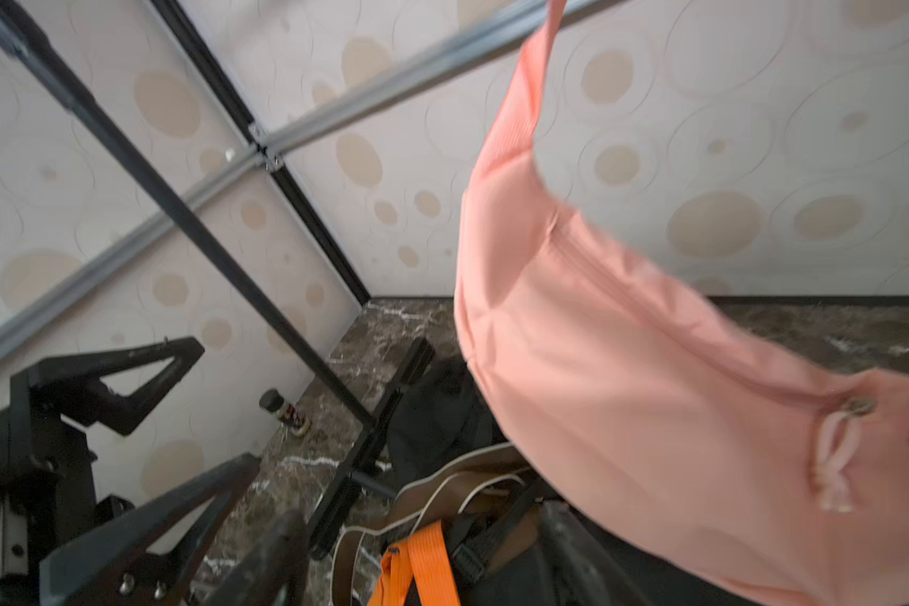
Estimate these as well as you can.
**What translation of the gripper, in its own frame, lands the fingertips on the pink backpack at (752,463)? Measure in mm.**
162mm right; 51mm down; 68mm forward

